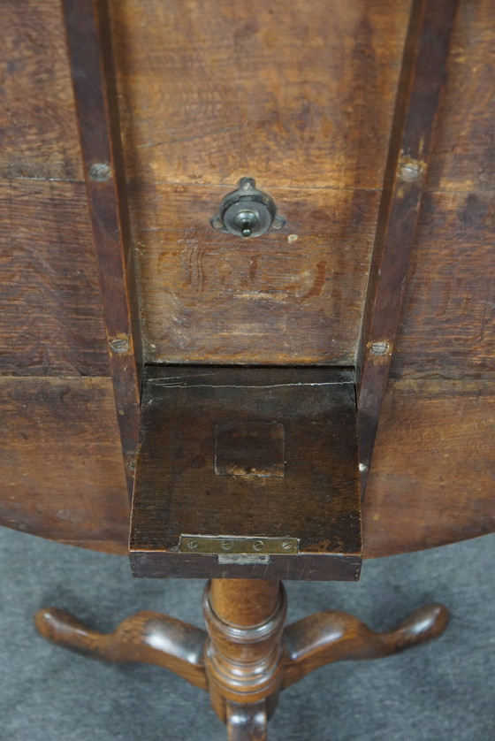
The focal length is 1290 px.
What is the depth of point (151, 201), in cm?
118.5
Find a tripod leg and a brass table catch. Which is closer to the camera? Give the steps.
Tripod leg: at (132, 641), depth ≈ 178.9 cm
Brass table catch: at (247, 211), depth ≈ 117.3 cm
Comparison: 117.3 < 178.9
Closer: brass table catch
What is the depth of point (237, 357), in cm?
132.9
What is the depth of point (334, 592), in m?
2.027
